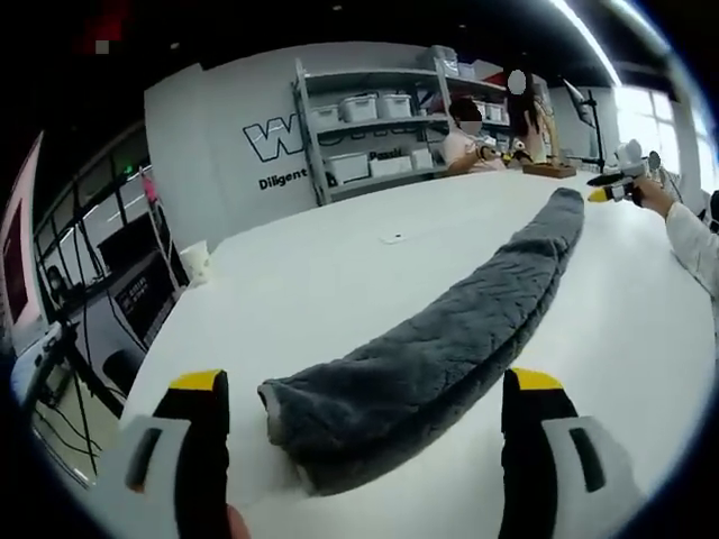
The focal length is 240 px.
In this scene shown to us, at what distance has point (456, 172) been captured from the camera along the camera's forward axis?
143.6 cm

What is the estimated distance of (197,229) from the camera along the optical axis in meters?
2.045

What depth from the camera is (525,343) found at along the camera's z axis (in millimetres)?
161

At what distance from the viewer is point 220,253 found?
2.280 feet

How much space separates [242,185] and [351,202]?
189.9cm

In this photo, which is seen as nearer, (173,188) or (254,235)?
(254,235)

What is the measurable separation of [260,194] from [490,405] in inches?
104.75

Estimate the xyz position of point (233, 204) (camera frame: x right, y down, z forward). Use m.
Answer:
(-1.401, -0.687, 2.221)

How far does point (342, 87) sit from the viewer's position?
80.76 inches

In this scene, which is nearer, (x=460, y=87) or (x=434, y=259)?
(x=434, y=259)

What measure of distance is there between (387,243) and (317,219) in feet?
1.319

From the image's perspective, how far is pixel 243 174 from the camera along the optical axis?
2165 mm

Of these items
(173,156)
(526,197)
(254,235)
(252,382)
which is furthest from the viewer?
(173,156)

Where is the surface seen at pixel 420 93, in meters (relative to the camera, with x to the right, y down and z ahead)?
(0.766, -2.331, 2.467)

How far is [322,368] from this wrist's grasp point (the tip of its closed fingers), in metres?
0.028

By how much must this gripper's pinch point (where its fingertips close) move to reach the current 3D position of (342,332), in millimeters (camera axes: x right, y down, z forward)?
(-19, 15, 113)

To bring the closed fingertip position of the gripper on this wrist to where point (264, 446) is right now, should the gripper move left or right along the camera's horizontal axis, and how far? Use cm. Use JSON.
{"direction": "left", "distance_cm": 7.1}

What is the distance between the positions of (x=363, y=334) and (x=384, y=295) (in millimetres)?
69

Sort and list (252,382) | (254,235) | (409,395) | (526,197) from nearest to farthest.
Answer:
(409,395), (252,382), (526,197), (254,235)

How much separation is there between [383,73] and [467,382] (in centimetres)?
262.2

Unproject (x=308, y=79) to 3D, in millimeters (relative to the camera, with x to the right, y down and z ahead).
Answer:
(-485, -1678, 1564)

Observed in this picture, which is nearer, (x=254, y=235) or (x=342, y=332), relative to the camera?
(x=342, y=332)

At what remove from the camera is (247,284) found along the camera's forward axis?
1.321ft

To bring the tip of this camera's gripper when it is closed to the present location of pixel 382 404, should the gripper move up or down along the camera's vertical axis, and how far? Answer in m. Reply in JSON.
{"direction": "down", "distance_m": 0.027}

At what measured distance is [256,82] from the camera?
1.809m

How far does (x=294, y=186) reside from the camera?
244.1cm

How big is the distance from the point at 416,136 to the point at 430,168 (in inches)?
29.15
